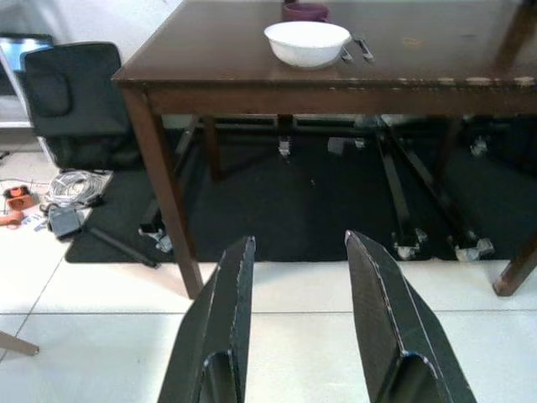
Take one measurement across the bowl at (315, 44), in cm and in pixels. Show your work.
True size: about 13.3 cm
Opposite edges: (270, 44), (343, 44)
Apparent size = 343 - 270 = 73 px
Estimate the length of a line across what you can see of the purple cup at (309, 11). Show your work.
True size: about 9.8 cm
Opposite edges: (283, 11), (328, 12)
Apparent size = sqrt((328 - 283)^2 + (12 - 11)^2) = 45 px
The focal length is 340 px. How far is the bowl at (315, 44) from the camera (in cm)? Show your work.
Depth = focal length * true size / apparent size = 340 * 13.3 / 73 = 61.9 cm
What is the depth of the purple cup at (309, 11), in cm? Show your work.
Depth = focal length * true size / apparent size = 340 * 9.8 / 45 = 74.0 cm
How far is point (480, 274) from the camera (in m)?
1.042
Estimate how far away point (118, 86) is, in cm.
60.3
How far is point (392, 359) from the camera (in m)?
0.071
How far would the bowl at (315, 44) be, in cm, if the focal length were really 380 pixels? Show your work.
Depth = focal length * true size / apparent size = 380 * 13.3 / 73 = 69.2 cm
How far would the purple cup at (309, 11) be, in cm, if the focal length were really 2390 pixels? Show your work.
Depth = focal length * true size / apparent size = 2390 * 9.8 / 45 = 520.5 cm
